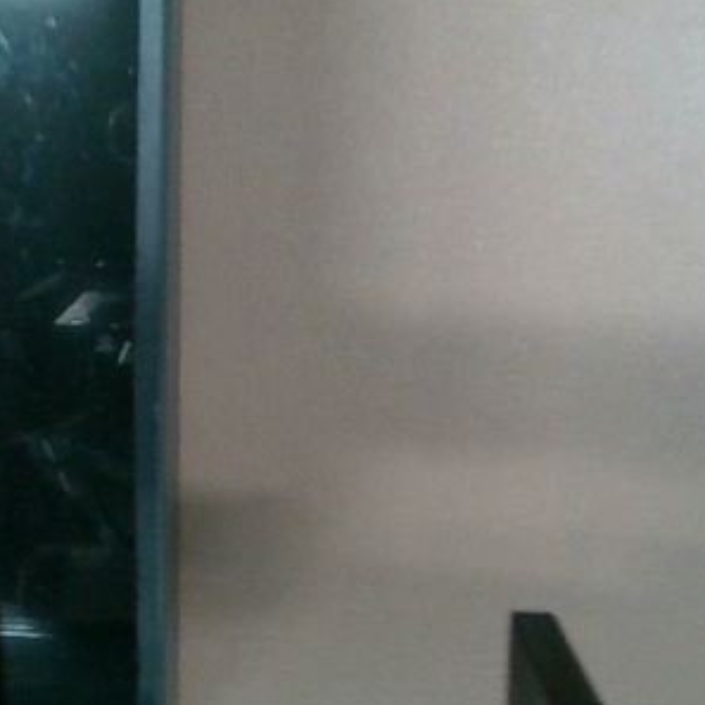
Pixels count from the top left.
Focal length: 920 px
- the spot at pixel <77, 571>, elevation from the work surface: 0 mm
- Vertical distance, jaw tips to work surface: 63 mm
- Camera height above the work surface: 215 mm
